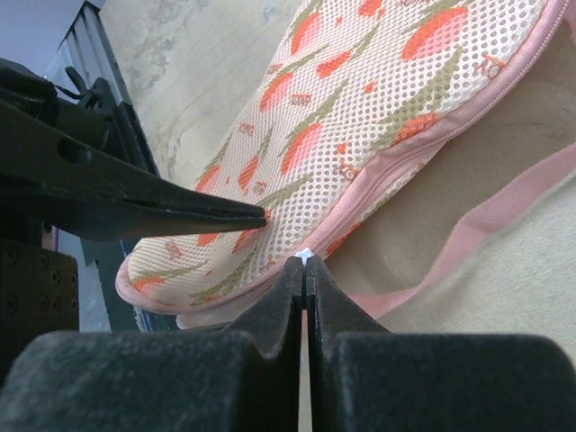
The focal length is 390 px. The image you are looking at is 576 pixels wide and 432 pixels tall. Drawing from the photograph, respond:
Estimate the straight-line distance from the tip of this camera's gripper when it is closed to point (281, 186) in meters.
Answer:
0.05

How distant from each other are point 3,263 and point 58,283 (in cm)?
3.3

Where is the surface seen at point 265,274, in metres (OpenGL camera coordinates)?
(-0.009, -0.025, -0.166)

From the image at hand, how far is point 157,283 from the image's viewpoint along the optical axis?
0.20 meters

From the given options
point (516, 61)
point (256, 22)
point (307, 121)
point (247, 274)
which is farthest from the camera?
point (256, 22)

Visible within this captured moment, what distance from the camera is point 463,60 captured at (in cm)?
14.6

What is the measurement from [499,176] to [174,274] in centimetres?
17.2

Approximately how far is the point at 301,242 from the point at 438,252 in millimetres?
82

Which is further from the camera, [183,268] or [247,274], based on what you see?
[183,268]

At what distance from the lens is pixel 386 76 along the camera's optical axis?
0.550 feet

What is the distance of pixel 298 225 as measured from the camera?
0.17 m

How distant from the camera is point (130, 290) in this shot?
21.6 centimetres

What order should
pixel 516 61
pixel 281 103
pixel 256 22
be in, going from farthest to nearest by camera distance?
pixel 256 22 > pixel 281 103 > pixel 516 61

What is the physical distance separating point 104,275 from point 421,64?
14.18 inches

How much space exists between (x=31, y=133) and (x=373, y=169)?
4.73 inches

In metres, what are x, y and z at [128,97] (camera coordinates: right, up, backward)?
(-0.189, 0.141, -0.472)

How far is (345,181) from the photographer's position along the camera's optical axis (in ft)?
0.54

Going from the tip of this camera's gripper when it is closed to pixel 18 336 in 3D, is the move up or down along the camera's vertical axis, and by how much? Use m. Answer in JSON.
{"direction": "down", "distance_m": 0.019}

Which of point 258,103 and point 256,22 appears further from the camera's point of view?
point 256,22

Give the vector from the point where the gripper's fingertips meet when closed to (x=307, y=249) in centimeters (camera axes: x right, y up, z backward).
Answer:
(0.1, 0.4, -0.9)

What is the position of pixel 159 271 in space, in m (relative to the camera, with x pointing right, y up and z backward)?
(-0.068, -0.029, -0.209)

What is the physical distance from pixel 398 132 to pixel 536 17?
0.06m

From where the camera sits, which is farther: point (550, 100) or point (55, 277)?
point (550, 100)

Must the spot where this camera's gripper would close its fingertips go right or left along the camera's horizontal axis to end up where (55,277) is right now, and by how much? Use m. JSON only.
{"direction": "left", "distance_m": 0.093}

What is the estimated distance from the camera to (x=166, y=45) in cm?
43.3

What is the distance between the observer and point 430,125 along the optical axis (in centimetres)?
15.4

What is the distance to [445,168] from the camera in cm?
20.7
